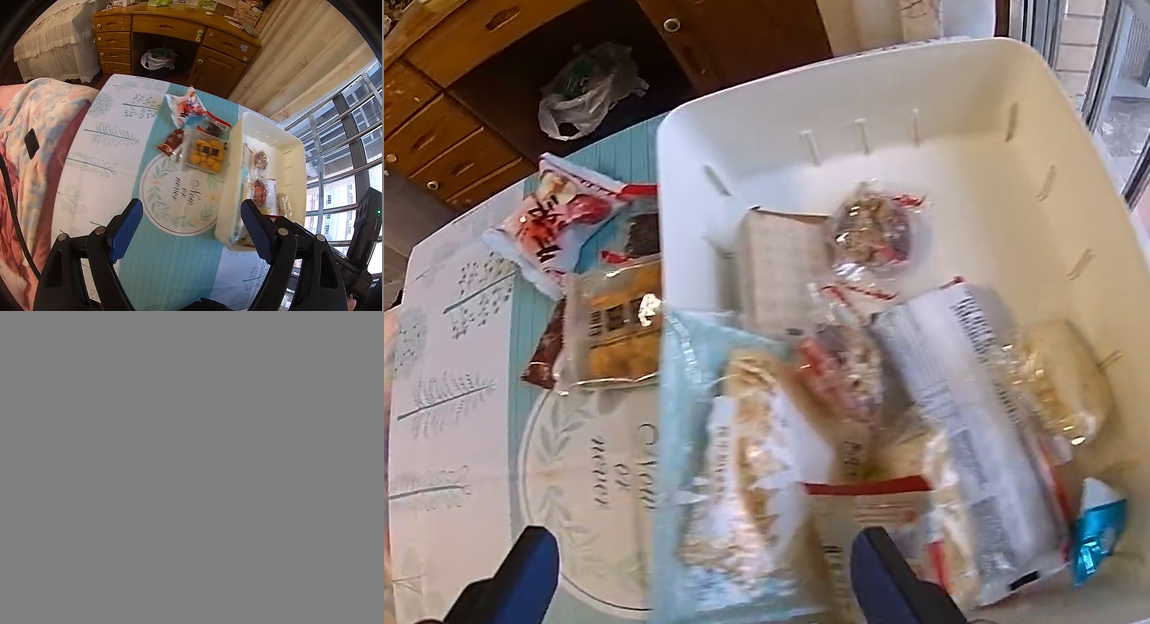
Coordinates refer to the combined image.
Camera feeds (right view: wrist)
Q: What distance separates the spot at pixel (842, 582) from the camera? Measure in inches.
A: 7.9
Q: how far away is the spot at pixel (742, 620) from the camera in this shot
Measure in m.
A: 0.184
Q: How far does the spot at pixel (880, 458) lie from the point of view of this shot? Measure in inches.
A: 8.9
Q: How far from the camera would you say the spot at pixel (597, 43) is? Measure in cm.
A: 124.1
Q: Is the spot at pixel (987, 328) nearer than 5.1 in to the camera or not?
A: No.
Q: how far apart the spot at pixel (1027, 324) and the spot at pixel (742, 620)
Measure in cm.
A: 23.4
